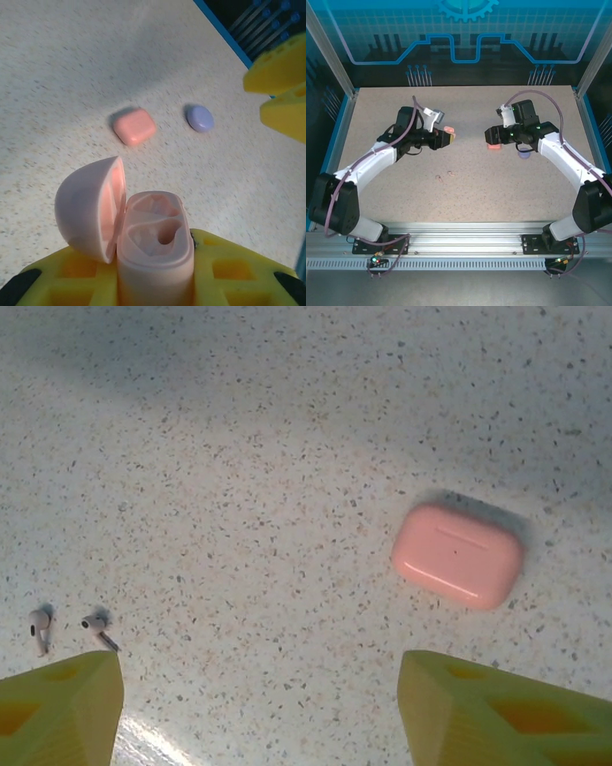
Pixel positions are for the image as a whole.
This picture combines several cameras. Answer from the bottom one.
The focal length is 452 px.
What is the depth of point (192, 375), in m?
0.335
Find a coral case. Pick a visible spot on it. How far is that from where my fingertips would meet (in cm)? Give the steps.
Where the fingertips would meet: pixel (259, 672), depth: about 9.3 cm
Coral case: pixel (459, 554), depth: about 22.4 cm
Forward = object depth - fingertip depth = 22.4 - 9.3 = 13.1 cm
Right of the fingertips: about 10.2 cm
Down from the fingertips: about -1.0 cm
Straight-line distance = sqrt(forward^2 + right^2 + down^2) = sqrt(13.1^2 + 10.2^2 + (-1.0)^2) = 16.6 cm
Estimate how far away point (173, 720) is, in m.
0.279
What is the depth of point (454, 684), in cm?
7.3
